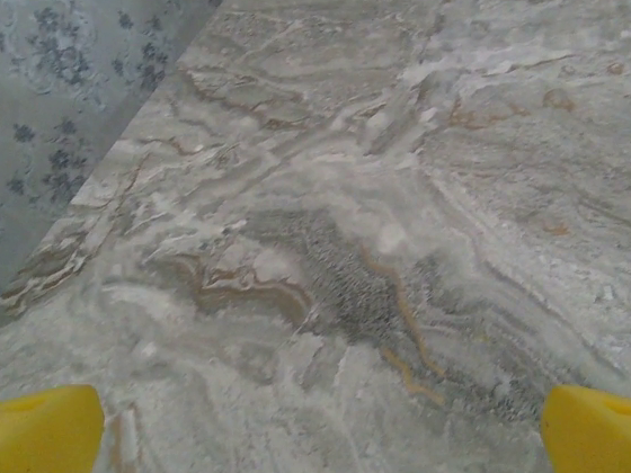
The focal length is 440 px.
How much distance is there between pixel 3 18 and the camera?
0.820ft

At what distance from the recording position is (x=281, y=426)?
16.0cm

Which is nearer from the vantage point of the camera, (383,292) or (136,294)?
(383,292)

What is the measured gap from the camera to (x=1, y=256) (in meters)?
0.27

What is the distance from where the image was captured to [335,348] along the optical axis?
6.73 inches

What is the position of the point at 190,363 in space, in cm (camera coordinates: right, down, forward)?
(-5.1, 5.2, 18.1)

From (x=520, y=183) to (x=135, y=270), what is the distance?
0.18m

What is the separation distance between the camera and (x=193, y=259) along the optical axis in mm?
208

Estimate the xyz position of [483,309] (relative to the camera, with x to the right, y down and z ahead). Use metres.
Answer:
(0.064, 0.028, 0.167)

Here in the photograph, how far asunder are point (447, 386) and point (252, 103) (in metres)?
0.19

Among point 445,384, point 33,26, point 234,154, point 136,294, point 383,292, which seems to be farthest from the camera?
point 33,26

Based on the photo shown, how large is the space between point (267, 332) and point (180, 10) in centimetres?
31.6

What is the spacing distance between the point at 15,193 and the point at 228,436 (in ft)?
0.71

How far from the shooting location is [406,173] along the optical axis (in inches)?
8.22

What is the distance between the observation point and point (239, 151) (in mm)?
241

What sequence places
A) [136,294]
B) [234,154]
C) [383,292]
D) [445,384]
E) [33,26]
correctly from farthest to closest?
[33,26]
[234,154]
[136,294]
[383,292]
[445,384]

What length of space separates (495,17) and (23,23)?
27.7 centimetres

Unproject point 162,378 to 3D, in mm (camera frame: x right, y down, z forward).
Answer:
(-63, 59, 179)

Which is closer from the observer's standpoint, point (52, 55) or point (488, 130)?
point (488, 130)

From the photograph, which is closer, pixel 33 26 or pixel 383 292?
pixel 383 292

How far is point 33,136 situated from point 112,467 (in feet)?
0.71

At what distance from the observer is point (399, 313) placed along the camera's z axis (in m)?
0.17

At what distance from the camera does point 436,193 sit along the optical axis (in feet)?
0.66
